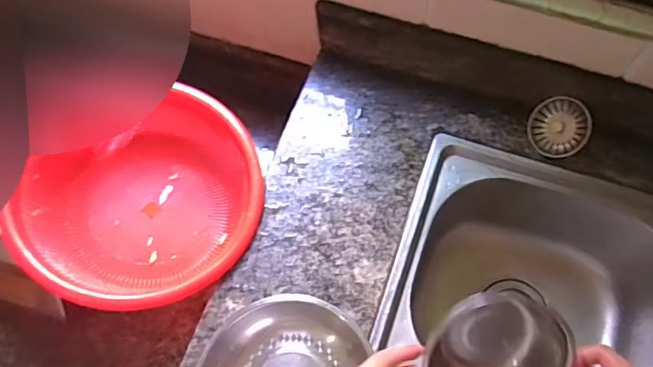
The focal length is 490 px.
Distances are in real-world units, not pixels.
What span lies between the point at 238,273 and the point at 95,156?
0.883ft

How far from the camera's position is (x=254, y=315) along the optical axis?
21.75 inches

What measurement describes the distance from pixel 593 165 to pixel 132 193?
0.62 m

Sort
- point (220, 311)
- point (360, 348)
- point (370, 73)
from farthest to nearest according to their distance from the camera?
point (370, 73), point (220, 311), point (360, 348)

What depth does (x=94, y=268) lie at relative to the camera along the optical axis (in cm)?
65.1

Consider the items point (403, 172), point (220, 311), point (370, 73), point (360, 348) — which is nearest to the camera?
point (360, 348)

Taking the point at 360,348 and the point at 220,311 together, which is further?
the point at 220,311

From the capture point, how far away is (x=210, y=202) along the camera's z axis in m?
0.71

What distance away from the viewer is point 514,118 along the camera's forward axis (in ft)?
2.14

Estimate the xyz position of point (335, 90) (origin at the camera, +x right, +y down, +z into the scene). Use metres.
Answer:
(0.016, -0.125, 0.694)

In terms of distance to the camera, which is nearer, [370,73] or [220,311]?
[220,311]

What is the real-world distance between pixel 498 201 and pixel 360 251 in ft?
0.88

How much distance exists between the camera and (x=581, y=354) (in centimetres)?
41.7

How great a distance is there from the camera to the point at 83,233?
0.67 m

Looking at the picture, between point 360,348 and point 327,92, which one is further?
point 327,92

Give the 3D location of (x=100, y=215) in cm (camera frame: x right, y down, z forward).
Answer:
(-29.1, 4.5, 68.7)

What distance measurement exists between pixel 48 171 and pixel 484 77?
22.26 inches

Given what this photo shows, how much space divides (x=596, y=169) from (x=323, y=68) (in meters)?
0.40

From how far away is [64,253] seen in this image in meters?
0.65

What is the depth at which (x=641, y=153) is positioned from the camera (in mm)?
603

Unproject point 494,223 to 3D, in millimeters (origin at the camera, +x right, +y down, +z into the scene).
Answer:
(261, 62, 741)

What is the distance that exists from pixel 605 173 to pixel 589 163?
2.4cm

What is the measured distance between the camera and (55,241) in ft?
2.14
